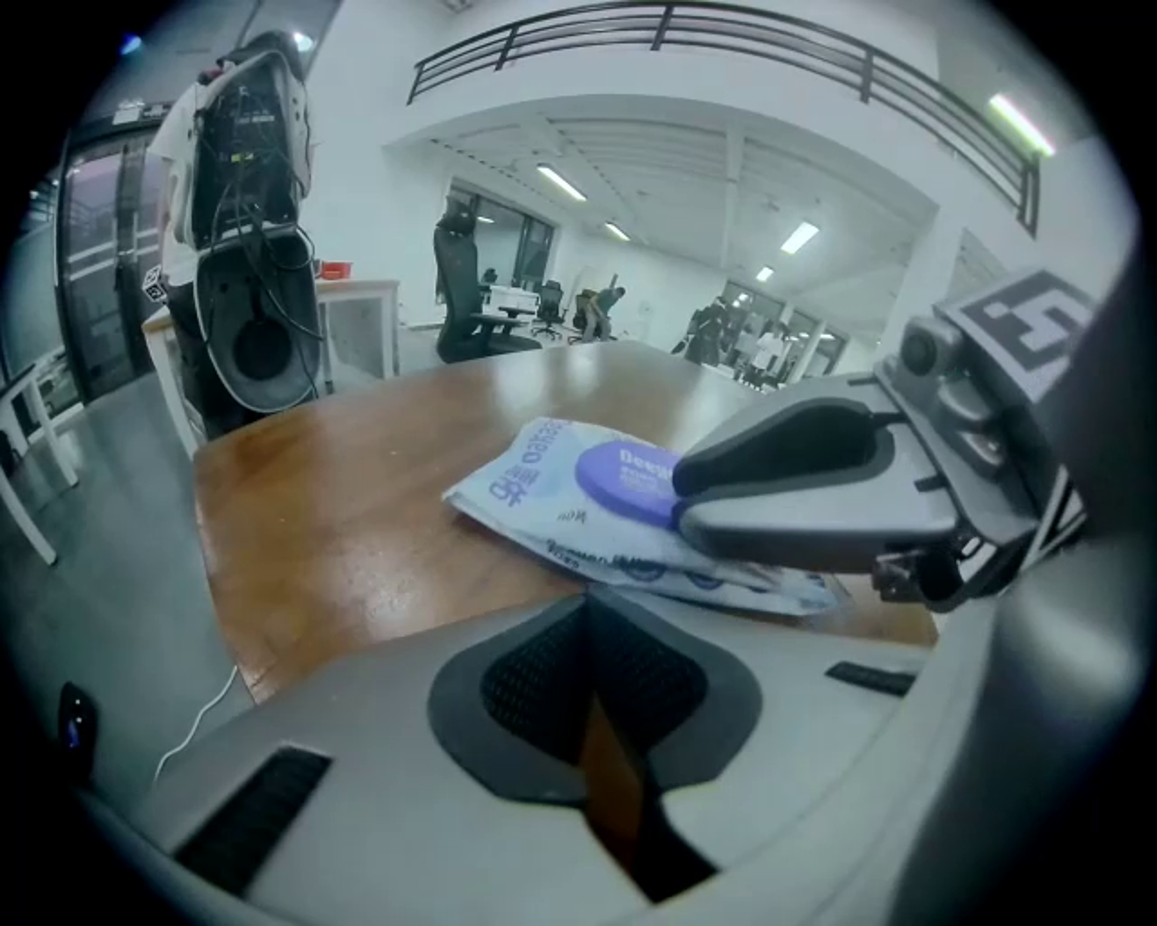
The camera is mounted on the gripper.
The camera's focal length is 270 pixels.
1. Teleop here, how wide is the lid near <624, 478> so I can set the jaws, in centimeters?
The lid near <624, 478>: about 4.8 cm.
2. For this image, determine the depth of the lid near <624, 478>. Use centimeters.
I'd say 12.8 cm.
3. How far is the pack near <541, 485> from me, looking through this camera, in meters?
0.130 m or so.
